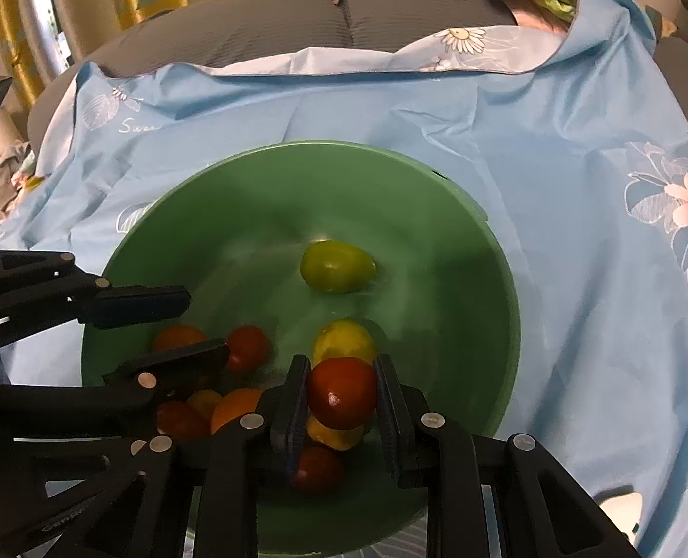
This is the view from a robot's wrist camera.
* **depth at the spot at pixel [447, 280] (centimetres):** 16
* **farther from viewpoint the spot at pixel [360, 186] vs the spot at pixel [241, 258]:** spot at pixel [241, 258]
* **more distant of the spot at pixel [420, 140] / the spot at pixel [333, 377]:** spot at pixel [420, 140]
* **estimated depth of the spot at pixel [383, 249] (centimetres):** 20
